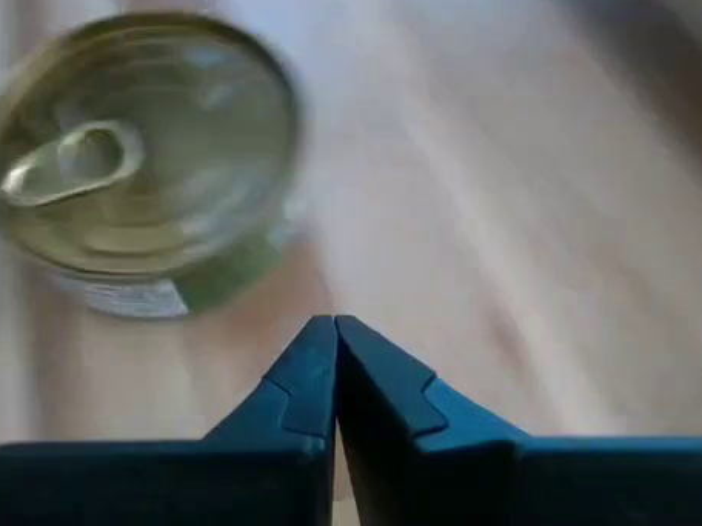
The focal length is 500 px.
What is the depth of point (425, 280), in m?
0.144
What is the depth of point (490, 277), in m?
0.144
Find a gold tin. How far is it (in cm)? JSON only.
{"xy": [136, 143], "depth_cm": 15.0}
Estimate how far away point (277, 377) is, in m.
0.075
